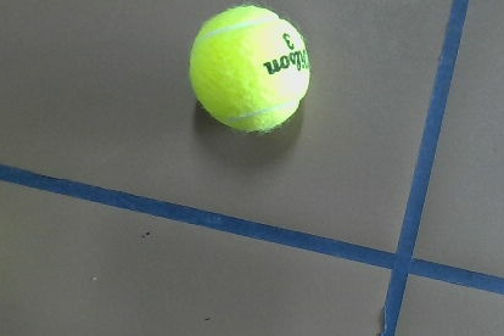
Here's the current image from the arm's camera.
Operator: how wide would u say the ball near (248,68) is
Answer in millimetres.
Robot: approx. 66mm
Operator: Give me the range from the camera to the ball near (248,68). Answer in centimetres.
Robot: approx. 29.3cm
